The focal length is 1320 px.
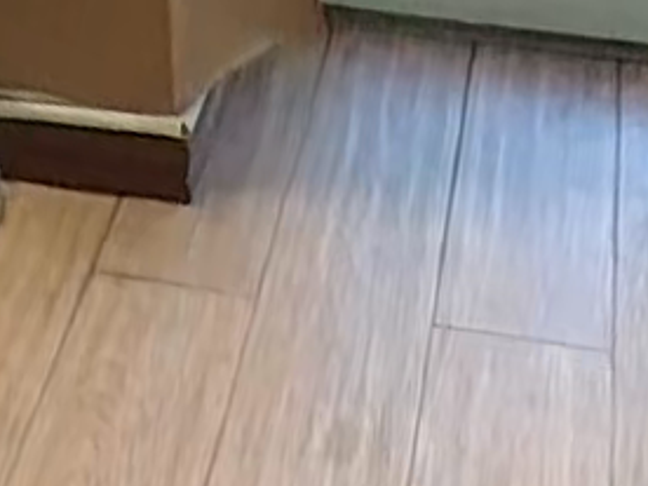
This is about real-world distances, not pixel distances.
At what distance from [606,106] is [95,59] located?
1.582 feet

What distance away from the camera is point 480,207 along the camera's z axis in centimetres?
117.8

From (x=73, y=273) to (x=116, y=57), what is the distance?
0.216 m

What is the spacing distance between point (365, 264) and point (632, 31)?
0.450 m

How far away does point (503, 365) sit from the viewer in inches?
42.40

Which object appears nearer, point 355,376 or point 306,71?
point 355,376

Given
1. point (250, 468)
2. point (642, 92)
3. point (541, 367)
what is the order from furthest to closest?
point (642, 92) > point (541, 367) > point (250, 468)

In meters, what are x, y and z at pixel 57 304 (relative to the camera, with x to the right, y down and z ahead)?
(-0.219, 0.050, 1.077)

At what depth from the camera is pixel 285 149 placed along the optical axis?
1.217m

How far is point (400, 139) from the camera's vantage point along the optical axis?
1.284m

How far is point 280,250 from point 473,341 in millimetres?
190

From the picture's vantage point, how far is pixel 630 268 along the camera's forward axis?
1.163m

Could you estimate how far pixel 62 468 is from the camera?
3.165ft

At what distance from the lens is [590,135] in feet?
4.050

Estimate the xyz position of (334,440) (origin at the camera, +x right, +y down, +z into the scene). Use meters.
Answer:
(0.008, 0.150, 1.013)

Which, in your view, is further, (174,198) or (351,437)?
(174,198)

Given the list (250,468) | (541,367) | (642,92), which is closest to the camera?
(250,468)

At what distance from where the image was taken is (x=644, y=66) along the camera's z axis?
1311 mm

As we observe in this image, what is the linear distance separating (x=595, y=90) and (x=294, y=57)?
0.294 metres

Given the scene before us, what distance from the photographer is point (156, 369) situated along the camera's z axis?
1039mm

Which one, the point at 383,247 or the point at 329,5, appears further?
the point at 329,5

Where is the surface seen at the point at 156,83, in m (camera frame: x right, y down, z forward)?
(-0.156, -0.149, 1.224)

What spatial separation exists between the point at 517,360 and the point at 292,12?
0.428 m
